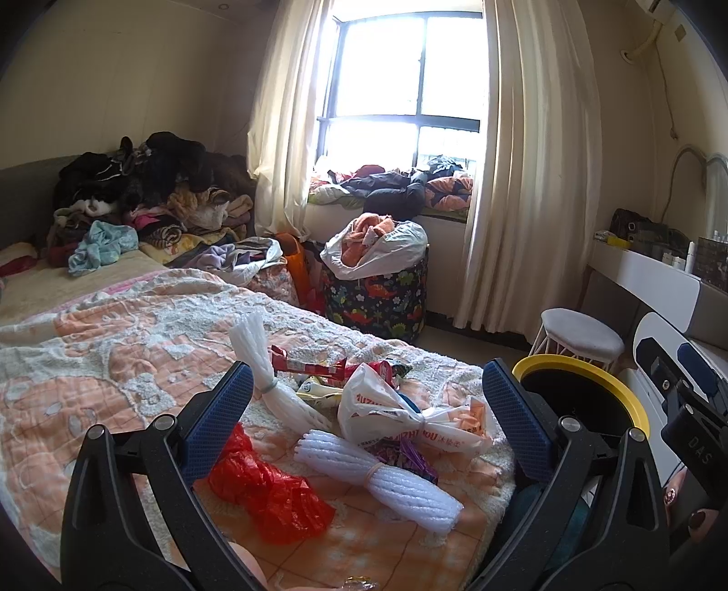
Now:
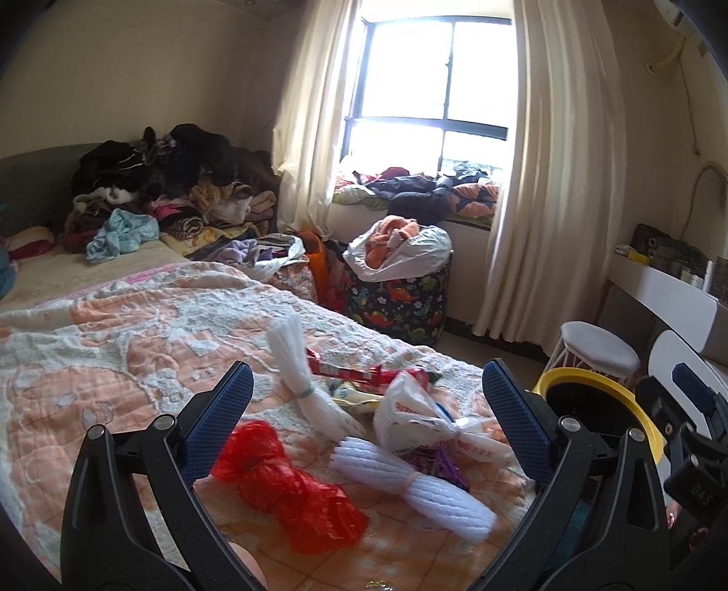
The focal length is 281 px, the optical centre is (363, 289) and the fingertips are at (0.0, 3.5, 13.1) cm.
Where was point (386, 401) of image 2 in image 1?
[346, 394]
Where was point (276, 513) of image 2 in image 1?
[244, 505]
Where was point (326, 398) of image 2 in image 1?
[290, 392]
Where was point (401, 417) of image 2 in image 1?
[362, 409]
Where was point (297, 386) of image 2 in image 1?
[260, 382]
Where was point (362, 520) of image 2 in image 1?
[328, 511]
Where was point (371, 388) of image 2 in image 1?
[337, 382]
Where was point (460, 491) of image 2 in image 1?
[424, 482]
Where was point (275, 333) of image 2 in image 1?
[235, 331]
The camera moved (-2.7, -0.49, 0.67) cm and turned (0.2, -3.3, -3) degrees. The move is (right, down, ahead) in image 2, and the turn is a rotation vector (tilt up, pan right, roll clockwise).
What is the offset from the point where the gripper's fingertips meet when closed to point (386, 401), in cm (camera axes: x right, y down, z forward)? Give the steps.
In image 1: (346, 394)
Lens distortion: too large to triangulate
Estimated depth: about 23.9 cm
Right of the camera: about 2.1 cm
Down from the camera: about 10.1 cm
Offset = (right, down, depth) - fingertips = (2.1, 10.1, 23.9) - (0.0, 3.5, 13.1) = (2.1, 6.6, 10.8) cm
Between the fingers? no
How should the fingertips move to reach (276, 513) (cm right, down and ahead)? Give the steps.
In image 1: (244, 505)
Lens distortion: too large to triangulate
Estimated depth: about 15.1 cm
Right of the camera: about -6.4 cm
Down from the camera: about 16.7 cm
Offset = (right, down, depth) - fingertips = (-6.4, 16.7, 15.1) - (0.0, 3.5, 13.1) = (-6.4, 13.2, 2.0) cm
Between the fingers? no
